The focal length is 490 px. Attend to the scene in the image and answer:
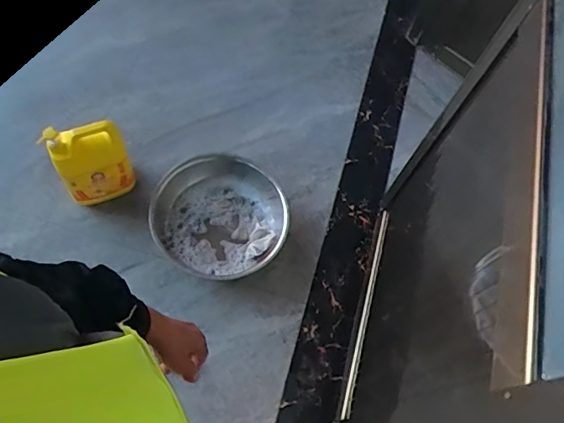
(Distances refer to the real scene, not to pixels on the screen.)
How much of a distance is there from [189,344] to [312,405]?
809 millimetres

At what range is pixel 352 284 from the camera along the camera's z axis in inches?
60.48

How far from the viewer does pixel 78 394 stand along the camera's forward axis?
24.2 cm

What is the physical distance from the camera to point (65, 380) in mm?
237

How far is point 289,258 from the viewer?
1573 mm

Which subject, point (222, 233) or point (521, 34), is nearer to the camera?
point (521, 34)

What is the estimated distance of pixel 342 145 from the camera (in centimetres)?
179.7

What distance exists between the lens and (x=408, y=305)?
56.75 inches

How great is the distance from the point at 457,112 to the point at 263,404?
2.988 ft

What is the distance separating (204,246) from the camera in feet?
5.06

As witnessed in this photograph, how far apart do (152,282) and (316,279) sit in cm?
50.9

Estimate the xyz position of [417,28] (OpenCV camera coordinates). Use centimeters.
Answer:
(53.5, -72.4, 194.4)

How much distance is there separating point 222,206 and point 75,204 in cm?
46.7

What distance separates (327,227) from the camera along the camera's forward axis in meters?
1.62

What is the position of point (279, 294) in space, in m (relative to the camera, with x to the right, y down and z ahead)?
(-0.009, 0.251, 1.497)

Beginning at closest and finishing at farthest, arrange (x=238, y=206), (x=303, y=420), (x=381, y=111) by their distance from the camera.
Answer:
(x=303, y=420) < (x=238, y=206) < (x=381, y=111)

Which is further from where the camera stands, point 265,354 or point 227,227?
point 227,227

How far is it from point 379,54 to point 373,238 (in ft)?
2.66

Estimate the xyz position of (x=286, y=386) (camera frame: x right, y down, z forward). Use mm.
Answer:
(13, 491, 1382)

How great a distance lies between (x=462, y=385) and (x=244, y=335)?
0.83m

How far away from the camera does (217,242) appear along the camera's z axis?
1563 millimetres

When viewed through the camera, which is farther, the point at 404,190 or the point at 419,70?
the point at 419,70

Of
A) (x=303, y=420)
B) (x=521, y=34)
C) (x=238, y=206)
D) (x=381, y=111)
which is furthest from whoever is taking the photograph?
(x=381, y=111)
